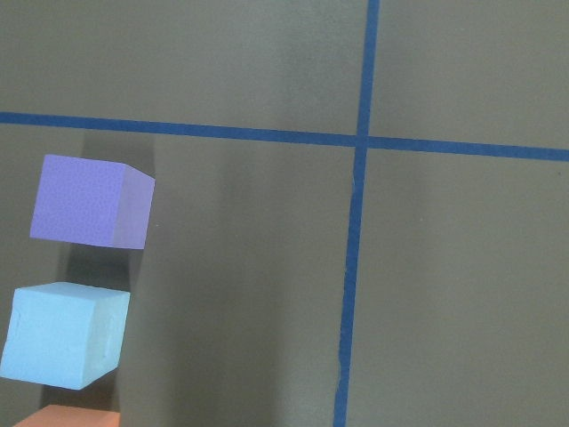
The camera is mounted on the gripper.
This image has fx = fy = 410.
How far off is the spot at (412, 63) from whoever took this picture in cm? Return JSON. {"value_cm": 35.2}
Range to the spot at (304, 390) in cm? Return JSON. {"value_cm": 33.0}
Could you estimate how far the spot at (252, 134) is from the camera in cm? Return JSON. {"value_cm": 35.2}
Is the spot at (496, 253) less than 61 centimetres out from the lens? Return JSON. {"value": true}
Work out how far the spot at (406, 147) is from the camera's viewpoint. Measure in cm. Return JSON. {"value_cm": 34.6}
